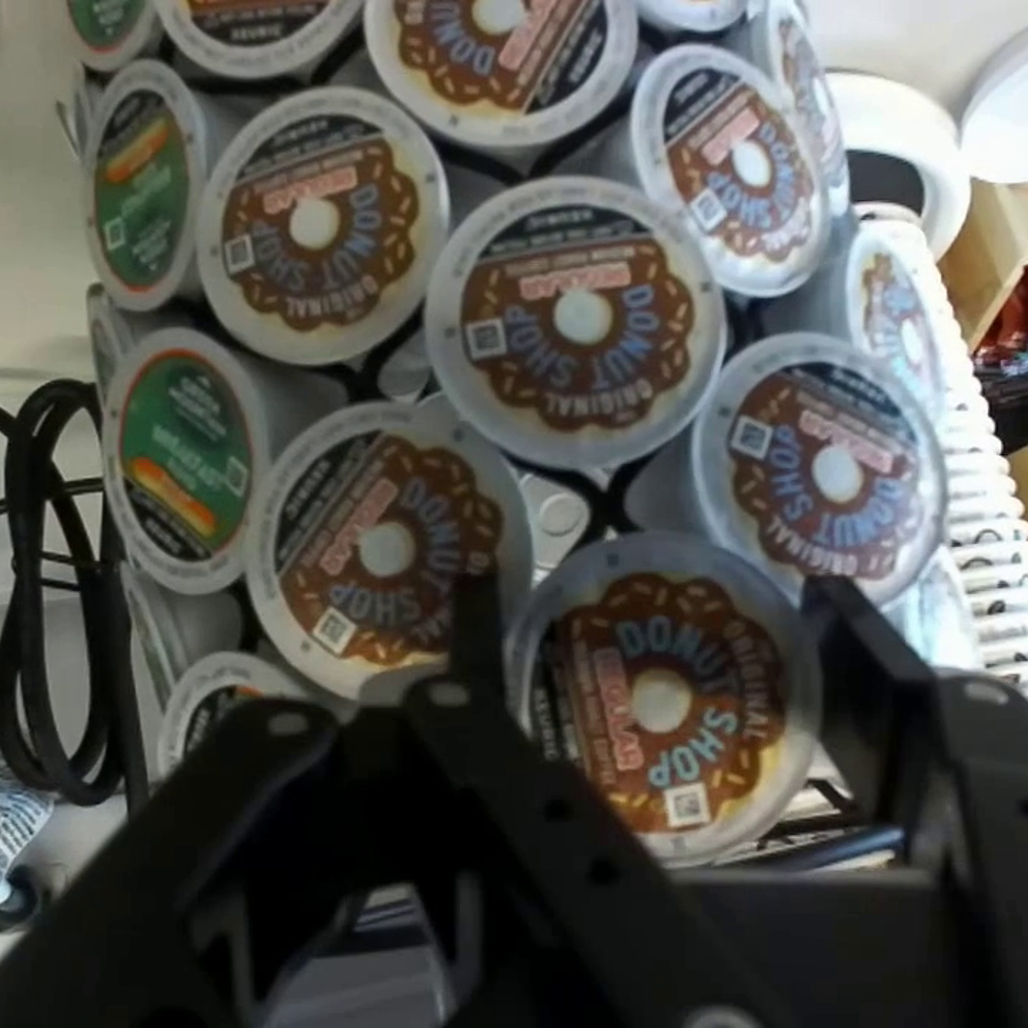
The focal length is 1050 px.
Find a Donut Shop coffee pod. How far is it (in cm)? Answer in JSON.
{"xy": [660, 651], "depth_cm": 15.6}
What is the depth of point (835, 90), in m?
0.39
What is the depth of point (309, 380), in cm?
17.6
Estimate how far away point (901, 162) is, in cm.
41.3
